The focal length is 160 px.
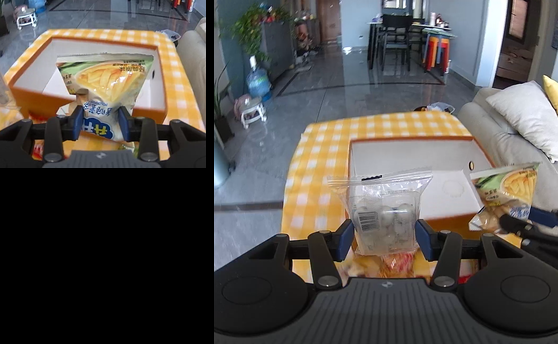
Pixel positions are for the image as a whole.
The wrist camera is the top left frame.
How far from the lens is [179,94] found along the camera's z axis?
424mm

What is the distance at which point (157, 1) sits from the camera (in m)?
2.617

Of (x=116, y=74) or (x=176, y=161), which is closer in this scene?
(x=176, y=161)

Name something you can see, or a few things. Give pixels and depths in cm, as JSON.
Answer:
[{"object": "orange box", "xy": [23, 99], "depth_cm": 28.8}]

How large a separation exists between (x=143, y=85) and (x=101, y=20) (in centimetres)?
167.8

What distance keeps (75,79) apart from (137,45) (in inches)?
11.87

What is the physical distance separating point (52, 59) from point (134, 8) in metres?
2.254

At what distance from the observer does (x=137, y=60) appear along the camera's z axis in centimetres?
13.0

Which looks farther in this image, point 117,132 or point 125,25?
point 125,25

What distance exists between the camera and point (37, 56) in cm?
37.9

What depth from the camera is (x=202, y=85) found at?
0.572 m

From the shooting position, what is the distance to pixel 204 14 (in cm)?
199.2

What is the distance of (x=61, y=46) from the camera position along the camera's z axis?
44.4cm

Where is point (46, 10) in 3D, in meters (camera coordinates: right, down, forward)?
(-0.882, -1.121, 2.256)

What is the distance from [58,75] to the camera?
0.476 meters

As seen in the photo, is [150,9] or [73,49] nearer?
[73,49]

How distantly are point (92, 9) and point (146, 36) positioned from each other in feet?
6.018

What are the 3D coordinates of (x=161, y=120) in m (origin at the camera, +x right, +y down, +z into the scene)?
(0.095, 0.060, 0.250)
